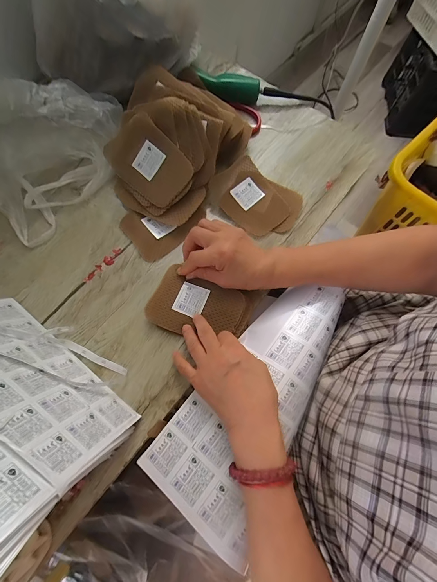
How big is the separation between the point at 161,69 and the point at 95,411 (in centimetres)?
50.6

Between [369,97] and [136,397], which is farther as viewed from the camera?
[369,97]

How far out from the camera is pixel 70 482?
9.40 inches

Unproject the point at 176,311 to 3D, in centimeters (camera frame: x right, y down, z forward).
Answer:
(-5.9, 2.9, 39.4)

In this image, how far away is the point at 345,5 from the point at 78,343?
1.923 m

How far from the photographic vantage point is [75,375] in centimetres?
35.3

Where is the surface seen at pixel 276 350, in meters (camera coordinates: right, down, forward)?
(0.075, 0.077, 0.367)

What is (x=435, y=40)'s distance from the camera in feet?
3.373

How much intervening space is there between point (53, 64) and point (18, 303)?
1.311ft

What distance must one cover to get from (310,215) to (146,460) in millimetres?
420

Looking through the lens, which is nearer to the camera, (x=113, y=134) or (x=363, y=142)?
(x=113, y=134)

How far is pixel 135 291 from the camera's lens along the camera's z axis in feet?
1.379

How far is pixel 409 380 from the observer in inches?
8.51

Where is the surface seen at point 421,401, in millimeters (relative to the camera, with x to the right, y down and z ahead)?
(142, 77, 198)

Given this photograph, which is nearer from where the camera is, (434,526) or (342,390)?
(434,526)

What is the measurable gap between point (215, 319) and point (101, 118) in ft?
1.176

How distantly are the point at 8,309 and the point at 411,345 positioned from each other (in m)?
0.478

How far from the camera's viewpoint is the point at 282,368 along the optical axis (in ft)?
1.154

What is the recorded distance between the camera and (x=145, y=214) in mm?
450

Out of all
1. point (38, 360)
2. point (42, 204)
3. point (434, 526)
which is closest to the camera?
point (434, 526)

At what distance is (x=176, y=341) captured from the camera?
0.396 m

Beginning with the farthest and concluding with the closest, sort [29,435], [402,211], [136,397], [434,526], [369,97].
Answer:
[369,97] → [402,211] → [136,397] → [29,435] → [434,526]

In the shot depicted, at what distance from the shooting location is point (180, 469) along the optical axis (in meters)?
0.314
